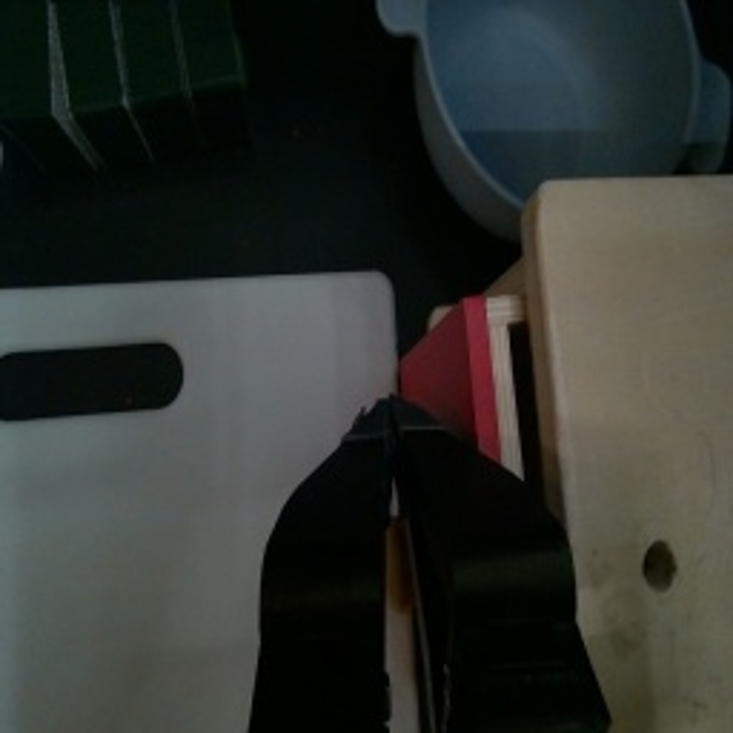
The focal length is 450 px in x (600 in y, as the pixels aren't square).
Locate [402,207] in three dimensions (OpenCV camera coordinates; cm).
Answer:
(1.7, -5.7, 21.4)

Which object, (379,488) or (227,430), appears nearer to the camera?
(379,488)

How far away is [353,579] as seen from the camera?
0.233 ft

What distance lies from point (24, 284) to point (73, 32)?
0.080m

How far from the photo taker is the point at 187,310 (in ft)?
0.636

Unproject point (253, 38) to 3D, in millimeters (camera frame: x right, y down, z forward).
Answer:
(-55, -120, 217)

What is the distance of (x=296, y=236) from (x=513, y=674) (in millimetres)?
169

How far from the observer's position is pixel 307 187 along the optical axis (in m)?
0.210

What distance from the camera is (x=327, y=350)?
0.198 m

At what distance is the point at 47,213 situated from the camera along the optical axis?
0.639 ft

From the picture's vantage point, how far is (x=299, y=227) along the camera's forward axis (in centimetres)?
20.6

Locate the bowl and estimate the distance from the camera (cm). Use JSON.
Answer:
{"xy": [562, 87], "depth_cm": 22.7}

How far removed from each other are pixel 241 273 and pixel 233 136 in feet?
0.159

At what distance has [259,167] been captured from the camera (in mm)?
209

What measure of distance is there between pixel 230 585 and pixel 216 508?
2.4 centimetres

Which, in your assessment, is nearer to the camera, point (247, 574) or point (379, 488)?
point (379, 488)

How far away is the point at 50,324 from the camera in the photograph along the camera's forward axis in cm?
18.7

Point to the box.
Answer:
[622, 345]
